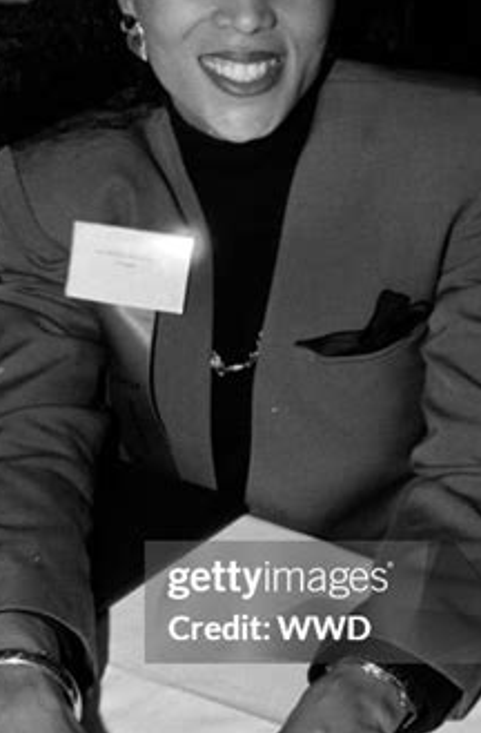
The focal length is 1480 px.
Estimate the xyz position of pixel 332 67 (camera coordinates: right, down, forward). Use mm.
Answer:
(93, -300, 1480)

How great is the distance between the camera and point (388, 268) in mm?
1413

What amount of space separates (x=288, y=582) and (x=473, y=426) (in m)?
0.23

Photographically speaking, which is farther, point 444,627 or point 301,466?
point 301,466

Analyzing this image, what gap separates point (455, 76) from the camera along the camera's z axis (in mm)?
1461

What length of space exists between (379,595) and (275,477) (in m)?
0.32

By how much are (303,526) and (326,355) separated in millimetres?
184

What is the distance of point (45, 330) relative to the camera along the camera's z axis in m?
1.43

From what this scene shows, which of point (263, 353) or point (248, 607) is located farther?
point (263, 353)

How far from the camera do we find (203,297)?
1.44 metres

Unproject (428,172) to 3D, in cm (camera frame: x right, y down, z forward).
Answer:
(18, -18, 140)

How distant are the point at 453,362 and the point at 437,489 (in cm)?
14

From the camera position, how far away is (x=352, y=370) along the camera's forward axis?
1423mm

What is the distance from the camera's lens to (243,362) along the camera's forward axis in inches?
57.6

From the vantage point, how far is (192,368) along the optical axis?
1.45m

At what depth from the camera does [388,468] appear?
148 centimetres

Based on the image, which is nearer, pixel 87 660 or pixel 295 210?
pixel 87 660

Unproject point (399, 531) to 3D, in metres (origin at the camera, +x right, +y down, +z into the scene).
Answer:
(0.14, 0.14, 1.26)

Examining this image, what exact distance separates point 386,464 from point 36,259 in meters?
0.40

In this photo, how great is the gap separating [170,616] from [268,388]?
327mm

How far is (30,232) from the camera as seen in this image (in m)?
1.46
